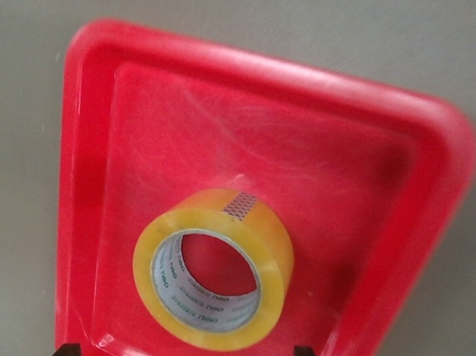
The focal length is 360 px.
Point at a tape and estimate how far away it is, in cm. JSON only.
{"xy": [212, 268], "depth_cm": 30.2}
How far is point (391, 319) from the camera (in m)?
0.234
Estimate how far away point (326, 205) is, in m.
0.252
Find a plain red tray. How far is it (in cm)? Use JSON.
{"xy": [361, 167], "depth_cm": 23.5}
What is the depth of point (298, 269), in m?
0.276
